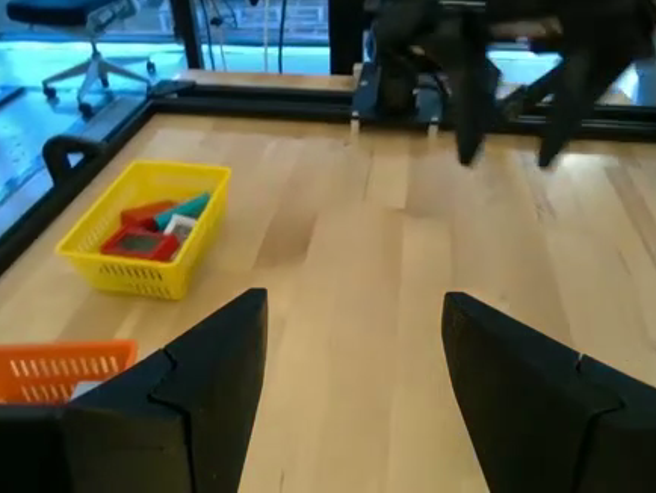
* **the orange bin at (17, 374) L/R of the fingertips:** left
* **the orange bin ahead of fingertips along the approach axis:** 8in
